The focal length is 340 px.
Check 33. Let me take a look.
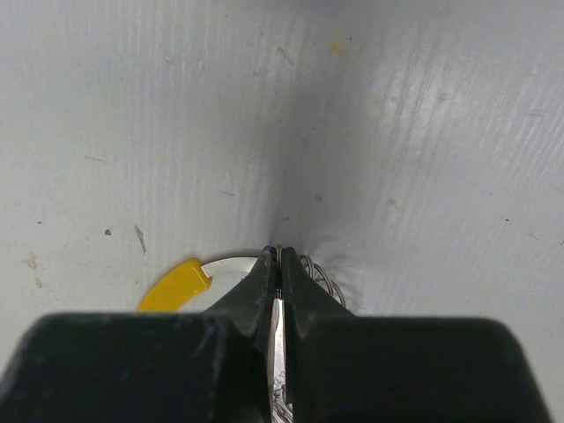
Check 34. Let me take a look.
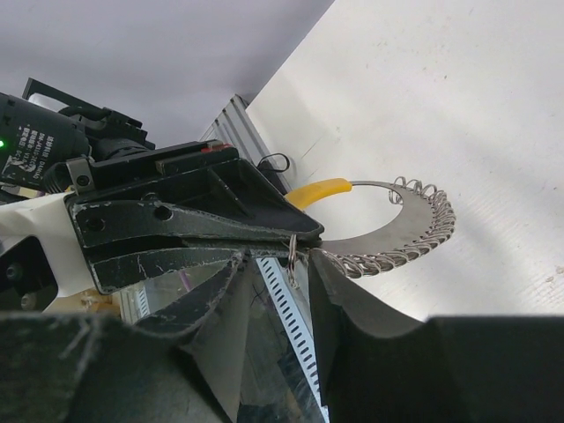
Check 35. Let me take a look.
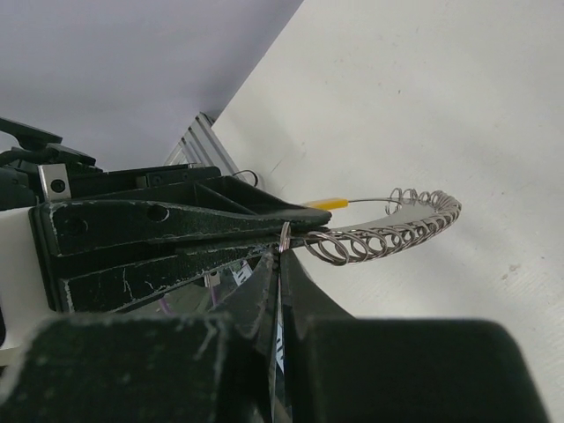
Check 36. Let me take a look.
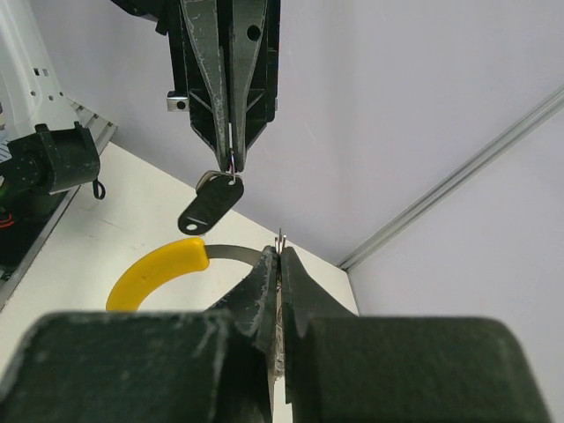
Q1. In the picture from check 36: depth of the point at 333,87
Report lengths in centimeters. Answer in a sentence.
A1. From the look of it, the point at 333,87 is 71 cm from the camera.

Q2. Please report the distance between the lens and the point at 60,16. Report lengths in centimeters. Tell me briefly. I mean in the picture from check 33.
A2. The depth at the point at 60,16 is 12 cm.

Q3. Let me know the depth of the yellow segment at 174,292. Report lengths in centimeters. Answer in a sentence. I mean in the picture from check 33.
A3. The estimated depth of the yellow segment at 174,292 from the camera is 17 cm.

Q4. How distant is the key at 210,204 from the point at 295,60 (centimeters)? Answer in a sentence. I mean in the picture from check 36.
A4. The point at 295,60 and the key at 210,204 are 56 cm apart.

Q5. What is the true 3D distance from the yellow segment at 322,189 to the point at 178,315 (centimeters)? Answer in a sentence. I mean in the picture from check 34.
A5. The point at 178,315 lies at a distance from the yellow segment at 322,189 of about 17 cm.

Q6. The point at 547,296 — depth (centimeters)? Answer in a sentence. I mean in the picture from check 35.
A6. The distance between the lens and the point at 547,296 is 34 cm.

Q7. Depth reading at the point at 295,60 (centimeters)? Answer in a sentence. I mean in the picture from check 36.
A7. The point at 295,60 lies at roughly 67 cm from the camera.

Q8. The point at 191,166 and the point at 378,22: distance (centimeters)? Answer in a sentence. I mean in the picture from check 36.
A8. In the real scene, the point at 191,166 and the point at 378,22 are separated by 49 cm, point to point.

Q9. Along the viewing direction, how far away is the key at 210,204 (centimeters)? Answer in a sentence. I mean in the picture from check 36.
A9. Relative to the camera, the key at 210,204 sits at a depth of 19 cm.

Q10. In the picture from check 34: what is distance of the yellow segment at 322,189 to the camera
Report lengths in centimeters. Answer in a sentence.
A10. The distance between the lens and the yellow segment at 322,189 is 24 cm.

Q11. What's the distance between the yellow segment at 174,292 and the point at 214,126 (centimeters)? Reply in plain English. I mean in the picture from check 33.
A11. Straight-line distance, the yellow segment at 174,292 to the point at 214,126: 9 cm.

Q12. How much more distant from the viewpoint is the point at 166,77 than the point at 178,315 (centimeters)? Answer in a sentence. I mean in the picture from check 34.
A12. The extra depth of the point at 166,77 over the point at 178,315 is 59 cm.

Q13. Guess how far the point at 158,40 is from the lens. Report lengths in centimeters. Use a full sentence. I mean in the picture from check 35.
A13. The distance between the camera and the point at 158,40 comes out to 61 cm.

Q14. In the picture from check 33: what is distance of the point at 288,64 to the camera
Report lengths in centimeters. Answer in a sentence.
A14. Looking through the camera, the point at 288,64 is about 12 cm away.

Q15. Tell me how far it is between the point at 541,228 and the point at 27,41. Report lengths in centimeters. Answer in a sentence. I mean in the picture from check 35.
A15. The distance from the point at 541,228 to the point at 27,41 is 73 cm.

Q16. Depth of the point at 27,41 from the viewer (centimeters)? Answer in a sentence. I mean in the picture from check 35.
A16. From where the picture was taken, the point at 27,41 is about 52 cm away.

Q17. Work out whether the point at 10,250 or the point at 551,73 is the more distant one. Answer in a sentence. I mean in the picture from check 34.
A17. From the camera's viewpoint, the farther of the point at 10,250 and the point at 551,73 is the point at 551,73.

